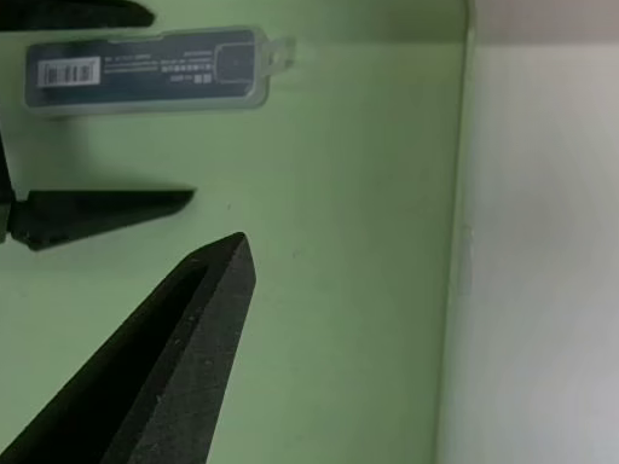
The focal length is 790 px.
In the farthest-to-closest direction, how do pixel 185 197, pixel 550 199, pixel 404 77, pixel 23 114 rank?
pixel 23 114 → pixel 185 197 → pixel 404 77 → pixel 550 199

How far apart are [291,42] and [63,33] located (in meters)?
0.12

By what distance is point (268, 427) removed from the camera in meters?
0.37

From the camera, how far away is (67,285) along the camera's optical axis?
42.2 cm

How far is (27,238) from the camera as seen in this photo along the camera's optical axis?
0.36 meters

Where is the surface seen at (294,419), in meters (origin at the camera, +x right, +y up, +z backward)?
(-0.006, -0.086, -0.363)

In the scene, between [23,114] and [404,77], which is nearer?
[404,77]

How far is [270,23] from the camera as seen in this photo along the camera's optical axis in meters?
0.41

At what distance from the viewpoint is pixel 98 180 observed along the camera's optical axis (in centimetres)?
42.6

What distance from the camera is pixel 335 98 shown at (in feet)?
1.26

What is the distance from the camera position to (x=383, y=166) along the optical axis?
14.53 inches

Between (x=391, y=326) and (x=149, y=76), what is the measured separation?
0.17m

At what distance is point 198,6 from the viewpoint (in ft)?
1.39

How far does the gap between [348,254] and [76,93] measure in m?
0.16

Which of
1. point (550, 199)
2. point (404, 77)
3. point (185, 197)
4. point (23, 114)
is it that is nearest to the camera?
point (550, 199)

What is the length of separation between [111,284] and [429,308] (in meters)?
0.16

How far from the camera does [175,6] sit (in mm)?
427

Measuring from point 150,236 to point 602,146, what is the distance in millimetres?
221

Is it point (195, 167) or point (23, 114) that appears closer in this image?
point (195, 167)

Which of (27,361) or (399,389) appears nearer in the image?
(399,389)

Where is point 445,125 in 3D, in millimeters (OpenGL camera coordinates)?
(63, 49, -361)

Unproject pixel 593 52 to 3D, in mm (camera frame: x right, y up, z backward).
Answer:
(127, 82, -343)

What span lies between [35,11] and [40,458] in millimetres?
347
